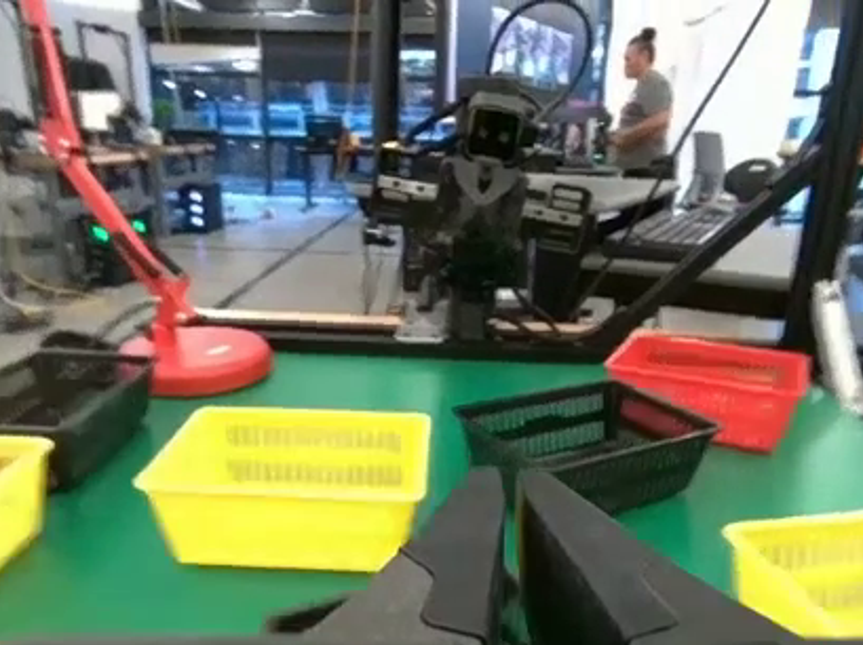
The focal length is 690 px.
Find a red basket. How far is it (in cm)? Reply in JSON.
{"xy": [737, 391], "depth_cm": 52.9}
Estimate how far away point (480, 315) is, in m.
0.760
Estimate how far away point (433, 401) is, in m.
0.633
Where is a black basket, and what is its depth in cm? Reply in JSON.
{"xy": [47, 407], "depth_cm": 56.5}
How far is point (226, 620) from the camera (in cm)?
34.3
